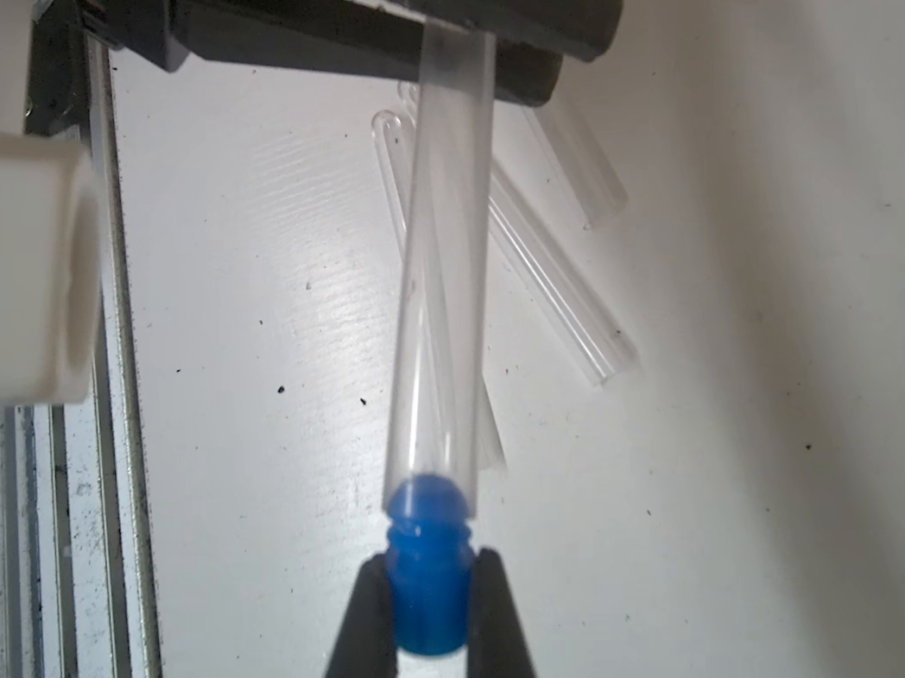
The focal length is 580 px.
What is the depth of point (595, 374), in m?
0.216
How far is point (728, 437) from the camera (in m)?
0.199
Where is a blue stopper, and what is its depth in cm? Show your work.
Pixel: (421, 555)
Endpoints: (386, 565), (471, 565)
Size in pixels = 471 - 386 = 85 px
Physical size ≈ 1.2 cm
Distance = focal length × physical size / size in pixels = 580 × 1.2 / 85 = 8.2 cm
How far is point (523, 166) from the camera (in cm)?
24.0
